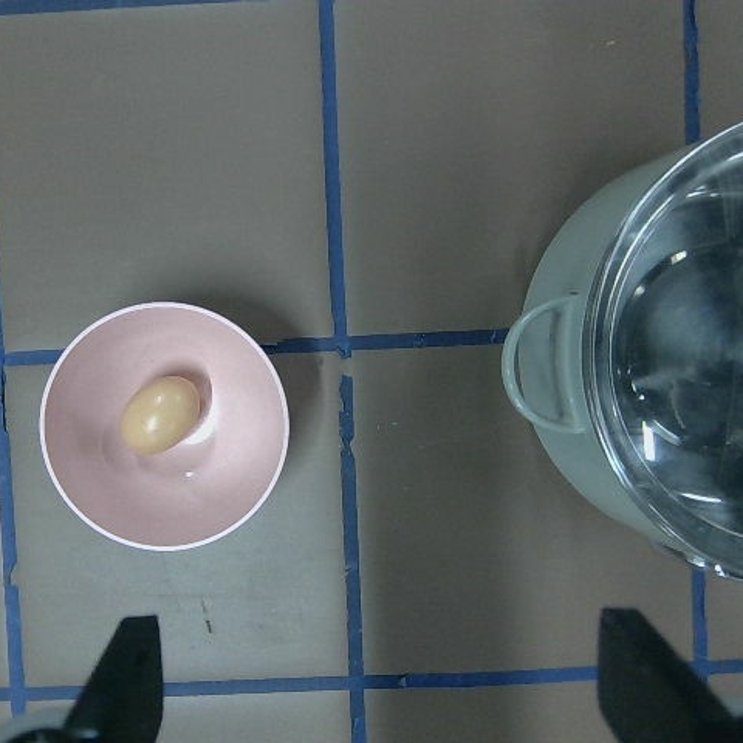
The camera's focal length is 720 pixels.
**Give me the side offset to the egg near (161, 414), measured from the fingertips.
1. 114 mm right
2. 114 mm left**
2

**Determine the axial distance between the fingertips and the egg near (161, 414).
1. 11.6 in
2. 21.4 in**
1

